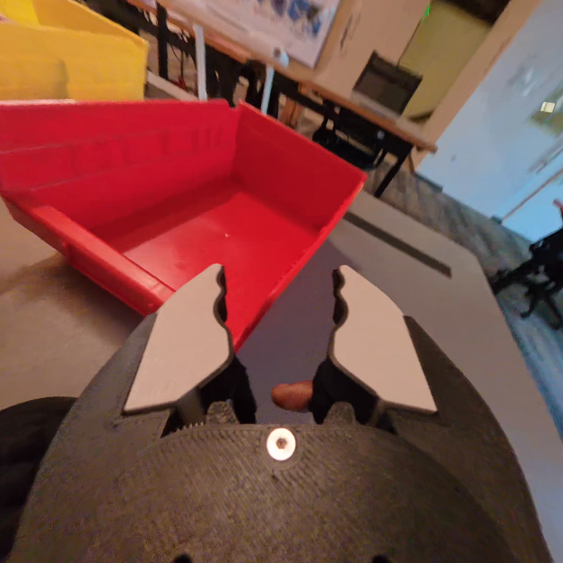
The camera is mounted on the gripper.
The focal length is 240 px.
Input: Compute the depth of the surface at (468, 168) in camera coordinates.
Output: 3699 mm.
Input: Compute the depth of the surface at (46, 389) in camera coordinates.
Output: 147 mm.
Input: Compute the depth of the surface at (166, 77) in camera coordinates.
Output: 1371 mm.
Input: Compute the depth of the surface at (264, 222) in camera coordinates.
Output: 348 mm.
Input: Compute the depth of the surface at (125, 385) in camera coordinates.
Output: 65 mm.
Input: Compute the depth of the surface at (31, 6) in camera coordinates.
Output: 369 mm.
